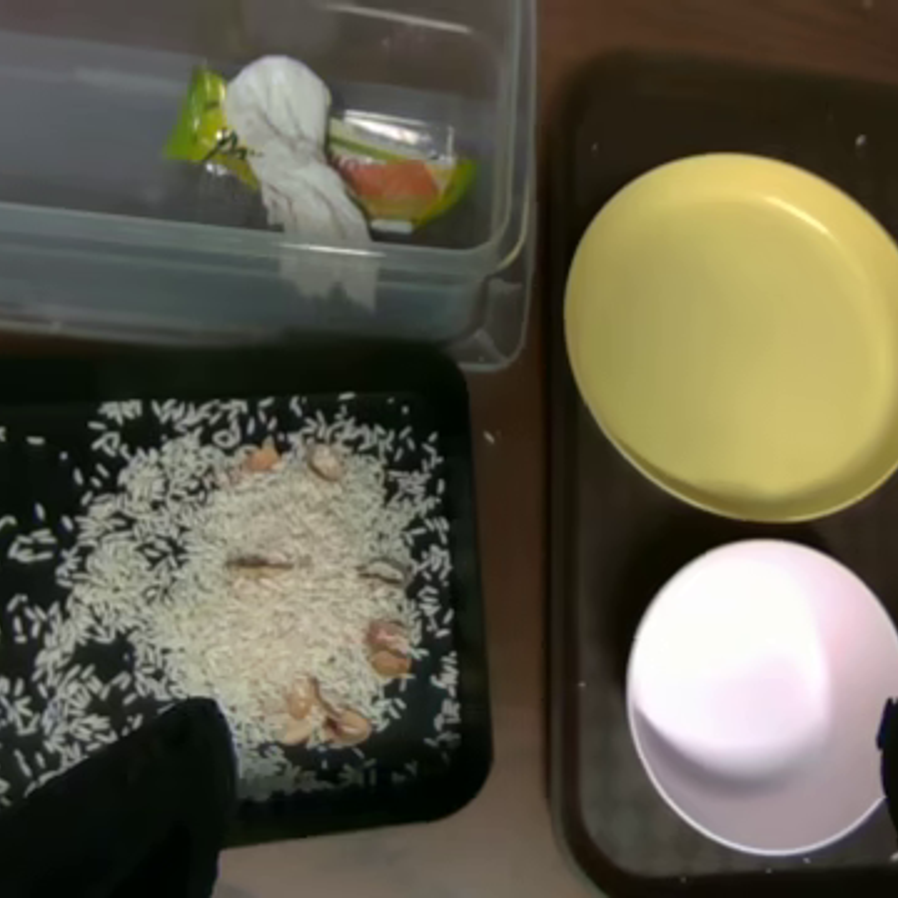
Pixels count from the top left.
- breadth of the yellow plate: 18.2 cm
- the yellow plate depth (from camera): 40.0 cm
